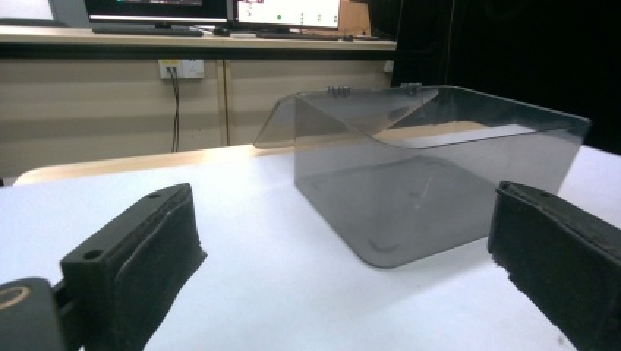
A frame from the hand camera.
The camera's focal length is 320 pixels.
<question>For this image, determine the depth of the surface at (x=418, y=16). Round it. Say it as you would aloud.</question>
<answer>one hundred thirty-one centimetres</answer>
<question>For this image, determine the depth of the surface at (x=21, y=95). Round it. Say it as you would aloud.</question>
<answer>one hundred nine centimetres</answer>
<question>For this image, determine the depth of the surface at (x=145, y=141). Round it. Say it as you would aloud.</question>
<answer>one hundred thirty-five centimetres</answer>
